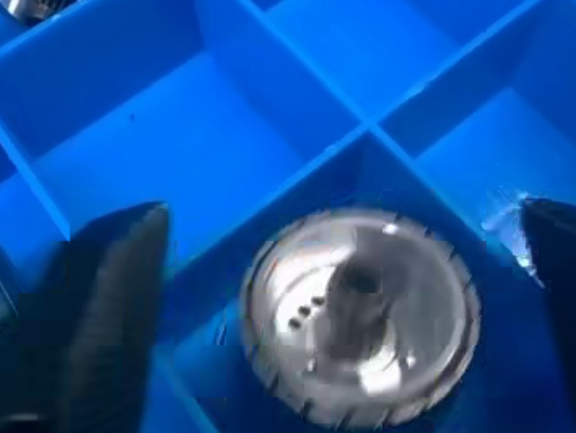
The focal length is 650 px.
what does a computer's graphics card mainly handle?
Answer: rendering images and video
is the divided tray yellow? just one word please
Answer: no
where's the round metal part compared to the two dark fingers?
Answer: it's between the two dark gripper fingers, in a compartment of the blue tray.
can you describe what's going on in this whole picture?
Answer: a round, shiny metal part with a ridged edge sits in a blue tray divided into compartments. two dark gripper fingers reach in from the left and right, on either side of the part. a bit of another shiny metal thing shows in the top left corner.
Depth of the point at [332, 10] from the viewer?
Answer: 0.161 meters
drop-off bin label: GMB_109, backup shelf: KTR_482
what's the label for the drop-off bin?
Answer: the drop-off bin's label is GMB_109.
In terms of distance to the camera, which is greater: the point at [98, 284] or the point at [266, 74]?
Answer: the point at [266, 74]
